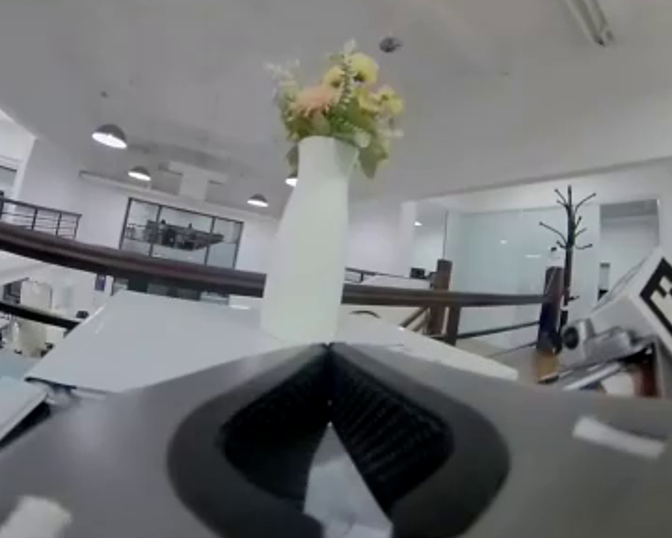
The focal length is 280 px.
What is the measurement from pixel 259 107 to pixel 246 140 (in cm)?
120.6

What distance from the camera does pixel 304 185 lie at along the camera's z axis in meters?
0.314

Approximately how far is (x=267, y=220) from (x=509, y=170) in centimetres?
525.8

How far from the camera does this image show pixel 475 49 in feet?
7.356

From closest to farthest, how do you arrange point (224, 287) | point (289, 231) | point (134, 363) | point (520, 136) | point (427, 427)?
1. point (427, 427)
2. point (134, 363)
3. point (289, 231)
4. point (224, 287)
5. point (520, 136)

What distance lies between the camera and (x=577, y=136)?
6.194 feet

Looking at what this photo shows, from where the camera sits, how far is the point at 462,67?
2.574m

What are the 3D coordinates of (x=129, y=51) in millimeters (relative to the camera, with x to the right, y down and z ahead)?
(-2604, -2599, 2285)

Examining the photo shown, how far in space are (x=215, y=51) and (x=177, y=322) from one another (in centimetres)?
377.1

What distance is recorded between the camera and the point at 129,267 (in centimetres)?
65.8

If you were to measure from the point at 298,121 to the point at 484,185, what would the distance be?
2994mm

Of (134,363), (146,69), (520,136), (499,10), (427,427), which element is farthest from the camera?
(146,69)

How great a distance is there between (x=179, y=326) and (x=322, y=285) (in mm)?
161

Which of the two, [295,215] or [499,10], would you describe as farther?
[499,10]

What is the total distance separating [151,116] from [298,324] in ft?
17.285

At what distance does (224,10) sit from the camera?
1.995 meters

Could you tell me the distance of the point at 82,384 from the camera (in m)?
0.128

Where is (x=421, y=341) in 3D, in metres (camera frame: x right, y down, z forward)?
(0.115, 0.100, 0.377)

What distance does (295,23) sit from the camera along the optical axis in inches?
87.52

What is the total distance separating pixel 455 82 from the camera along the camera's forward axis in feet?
9.524

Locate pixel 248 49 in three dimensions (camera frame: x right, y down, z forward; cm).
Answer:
(-105.5, -261.0, 261.0)

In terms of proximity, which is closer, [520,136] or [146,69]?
[520,136]

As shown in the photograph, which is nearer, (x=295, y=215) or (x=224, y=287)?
(x=295, y=215)
